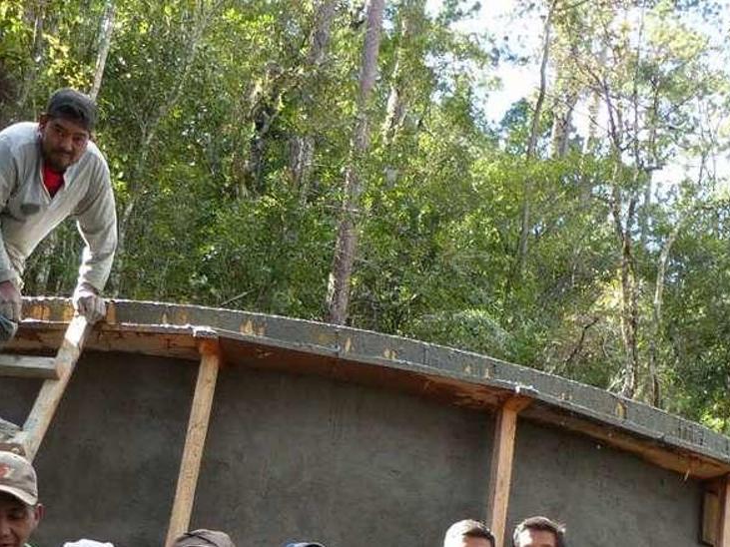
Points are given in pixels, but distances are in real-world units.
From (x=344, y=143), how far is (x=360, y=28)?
574 centimetres

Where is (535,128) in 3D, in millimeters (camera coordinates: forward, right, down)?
(33127, 3683, -3136)

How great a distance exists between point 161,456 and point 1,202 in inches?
53.5

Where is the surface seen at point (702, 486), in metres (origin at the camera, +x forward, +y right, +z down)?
(7.53, 1.65, 1.04)

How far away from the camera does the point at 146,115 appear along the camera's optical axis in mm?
18786

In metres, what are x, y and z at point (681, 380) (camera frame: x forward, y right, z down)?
(26.46, 5.44, 1.85)

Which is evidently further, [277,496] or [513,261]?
[513,261]

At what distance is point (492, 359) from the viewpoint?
21.7 feet

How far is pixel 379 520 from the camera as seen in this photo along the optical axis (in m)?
6.73

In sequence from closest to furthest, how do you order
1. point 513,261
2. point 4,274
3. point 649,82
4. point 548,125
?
point 4,274 → point 513,261 → point 649,82 → point 548,125

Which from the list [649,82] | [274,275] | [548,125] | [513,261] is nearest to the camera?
[274,275]

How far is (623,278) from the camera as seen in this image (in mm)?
24292

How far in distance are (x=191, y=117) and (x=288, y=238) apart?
211 cm

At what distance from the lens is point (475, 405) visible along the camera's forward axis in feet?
22.4

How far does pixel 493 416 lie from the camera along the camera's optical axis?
22.4 ft

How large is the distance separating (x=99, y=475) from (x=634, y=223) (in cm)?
2375

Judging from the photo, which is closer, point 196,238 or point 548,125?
point 196,238

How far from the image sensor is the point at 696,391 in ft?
87.1

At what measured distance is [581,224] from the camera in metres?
27.6

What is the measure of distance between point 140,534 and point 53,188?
1.55m

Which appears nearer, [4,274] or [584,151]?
[4,274]

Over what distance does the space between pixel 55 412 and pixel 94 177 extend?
3.69 ft

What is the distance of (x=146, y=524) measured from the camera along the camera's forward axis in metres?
6.55
